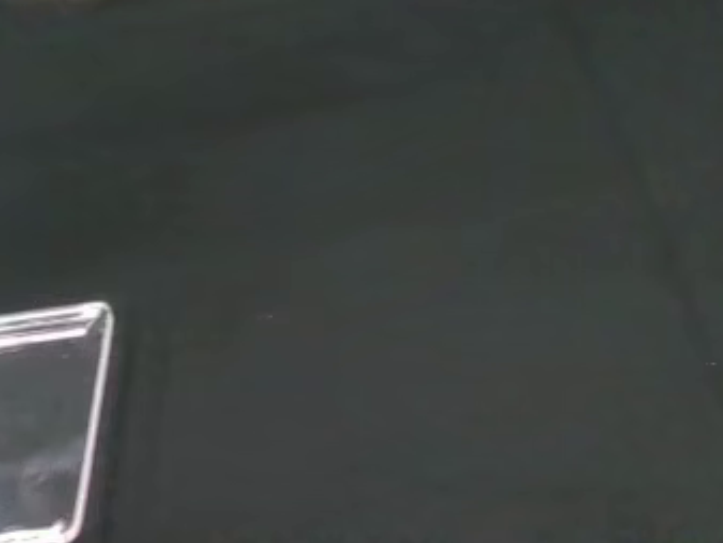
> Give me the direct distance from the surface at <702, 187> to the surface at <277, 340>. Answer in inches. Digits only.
5.9
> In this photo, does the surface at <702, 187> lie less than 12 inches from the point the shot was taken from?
no
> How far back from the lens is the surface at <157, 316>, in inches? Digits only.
17.0
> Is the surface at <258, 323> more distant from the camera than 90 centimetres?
no
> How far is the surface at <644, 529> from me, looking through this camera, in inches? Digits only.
13.6
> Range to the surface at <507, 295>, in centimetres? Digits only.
41.6
